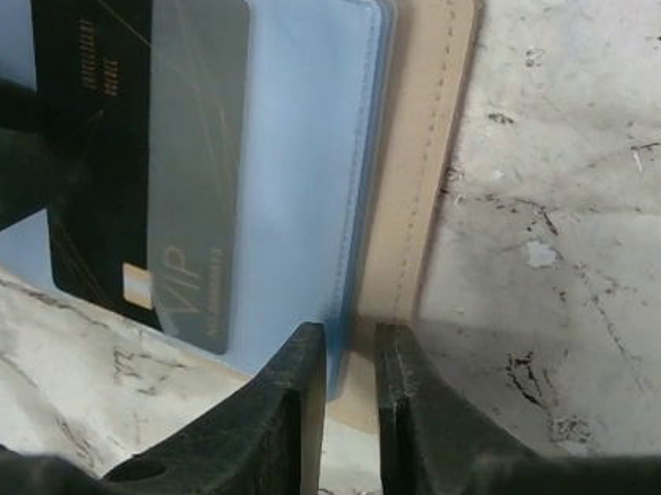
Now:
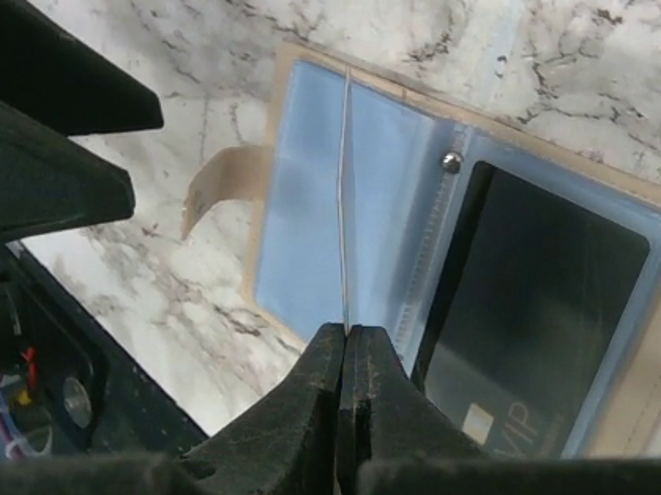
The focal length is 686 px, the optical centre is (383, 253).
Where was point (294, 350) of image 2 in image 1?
[16, 287]
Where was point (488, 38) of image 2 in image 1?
out of view
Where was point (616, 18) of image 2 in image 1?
out of view
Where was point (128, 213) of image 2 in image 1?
moved
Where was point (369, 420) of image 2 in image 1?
on the gripper
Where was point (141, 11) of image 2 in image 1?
out of view
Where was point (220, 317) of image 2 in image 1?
out of view
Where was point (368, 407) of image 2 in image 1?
on the gripper
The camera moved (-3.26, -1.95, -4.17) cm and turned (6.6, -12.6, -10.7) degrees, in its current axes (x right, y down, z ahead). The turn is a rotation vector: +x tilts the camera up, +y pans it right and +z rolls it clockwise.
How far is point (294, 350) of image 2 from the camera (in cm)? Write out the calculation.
Same point in image 1: (16, 287)
Lens distortion: small
With the camera's turn undone = (16, 287) rotated by (-6.6, 12.6, 10.7) degrees = (183, 310)
Parallax in x = 183 - 294 = -111 px
Pixels from centre = 183 - 383 = -200 px
Depth = (focal length · move right - pixels from centre · move ahead) / parallax = (686 · (-3.26) - (-200) · (-4.17)) / (-111) = (-2236.36 - 834) / (-111) = -3070.36 / (-111) = 27.7 cm
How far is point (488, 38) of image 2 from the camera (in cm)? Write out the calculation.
Same point in image 1: out of view, so can't triangulate
Depth by eye ≈ 19.0 cm
